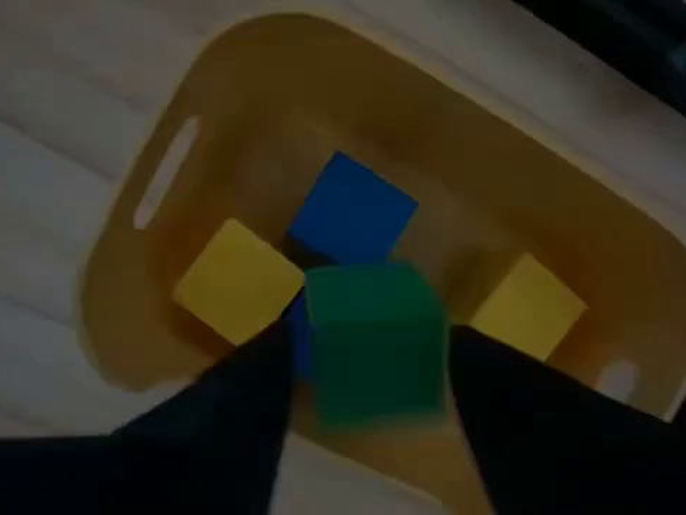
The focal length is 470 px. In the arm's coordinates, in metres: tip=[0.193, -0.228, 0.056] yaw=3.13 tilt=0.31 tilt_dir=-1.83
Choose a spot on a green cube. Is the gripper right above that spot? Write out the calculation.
Green cube: at (373, 341)
Going straight down, the gripper lands at: (376, 339)
Offset right in the picture: about -0.001 m
Offset up in the picture: about 0.001 m
Picture right, in the arm's axes = (cos(yaw), sin(yaw)) = (cos(3.13), sin(3.13)) = (-1.000, 0.012)
Picture up, in the arm's axes = (-sin(yaw), cos(yaw)) = (-0.012, -1.000)
Move = offset right * picture right + offset up * picture up = -0.001 * (-1.000, 0.012) + 0.001 * (-0.012, -1.000) = (0.001, -0.001) m
Target = tip + move = (0.193, -0.228) + (0.001, -0.001) = (0.194, -0.229) m
Distance to move = sqrt(0.001^2 + (-0.001)^2) = 0.001 m
Lined up (within 0.02 m)? 0.001 < 0.02, so yes
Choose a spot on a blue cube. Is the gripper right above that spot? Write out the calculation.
Blue cube: at (353, 212)
Going straight down, the gripper lands at: (376, 339)
Offset right in the picture: about -0.001 m
Offset up in the picture: about 0.031 m
Picture right, in the arm's axes = (cos(yaw), sin(yaw)) = (cos(3.13), sin(3.13)) = (-1.000, 0.012)
Picture up, in the arm's axes = (-sin(yaw), cos(yaw)) = (-0.012, -1.000)
Move = offset right * picture right + offset up * picture up = -0.001 * (-1.000, 0.012) + 0.031 * (-0.012, -1.000) = (0.001, -0.031) m
Target = tip + move = (0.193, -0.228) + (0.001, -0.031) = (0.194, -0.259) m
Distance to move = sqrt(0.001^2 + (-0.031)^2) = 0.031 m
Lined up (within 0.02 m)? 0.031 >= 0.02, so no
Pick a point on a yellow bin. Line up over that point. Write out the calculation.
Yellow bin: at (613, 258)
Going straight down, the gripper lands at: (376, 339)
Offset right in the picture: about 0.079 m
Offset up in the picture: about 0.018 m
Picture right, in the arm's axes = (cos(yaw), sin(yaw)) = (cos(3.13), sin(3.13)) = (-1.000, 0.012)
Picture up, in the arm's axes = (-sin(yaw), cos(yaw)) = (-0.012, -1.000)
Move = offset right * picture right + offset up * picture up = 0.079 * (-1.000, 0.012) + 0.018 * (-0.012, -1.000) = (-0.079, -0.017) m
Target = tip + move = (0.193, -0.228) + (-0.079, -0.017) = (0.114, -0.245) m
Distance to move = sqrt((-0.079)^2 + (-0.017)^2) = 0.081 m
Lined up already (within 0.02 m)? 0.081 >= 0.02, so no
